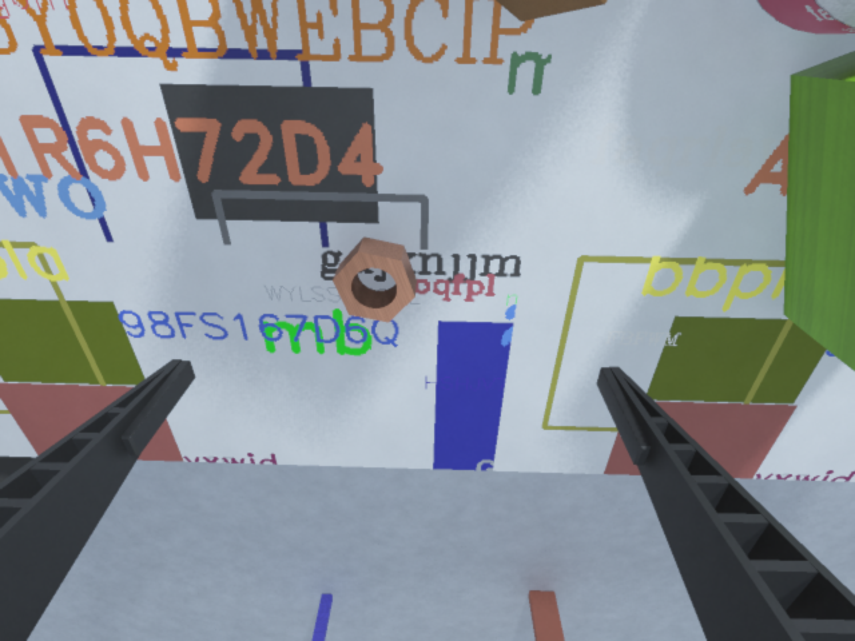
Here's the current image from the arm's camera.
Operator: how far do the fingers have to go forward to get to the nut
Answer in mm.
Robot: 89
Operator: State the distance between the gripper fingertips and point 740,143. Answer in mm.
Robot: 168
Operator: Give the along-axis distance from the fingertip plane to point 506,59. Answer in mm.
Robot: 97
